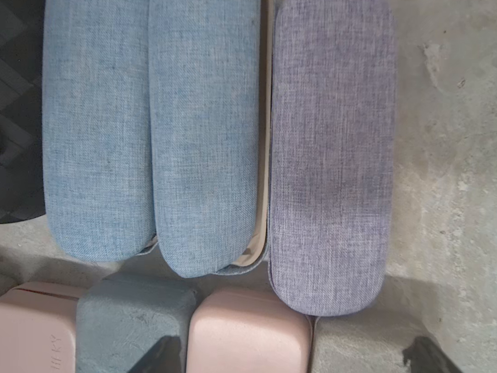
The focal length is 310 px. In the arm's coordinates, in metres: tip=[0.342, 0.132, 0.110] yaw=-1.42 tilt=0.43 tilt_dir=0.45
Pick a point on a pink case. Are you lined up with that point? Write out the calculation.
Pink case: at (28, 359)
Going straight down, the gripper lands at: (310, 271)
Offset right in the image ≈ -0.173 m
Offset up in the image ≈ -0.062 m
Image right, in the arm's axes = (cos(yaw), sin(yaw)) = (cos(-1.42), sin(-1.42)) = (0.150, -0.989)
Image up, in the arm's axes = (-sin(yaw), cos(yaw)) = (0.989, 0.150)
Move = offset right · image right + offset up · image up = -0.173 · (0.150, -0.989) + (-0.062) · (0.989, 0.150) = (-0.087, 0.162) m
New position = tip + move = (0.342, 0.132) + (-0.087, 0.162) = (0.255, 0.294) m
Distance to move = √((-0.087)² + 0.162²) = 0.184 m
Lined up (within 0.02 m)? 0.184 ≥ 0.02, so no
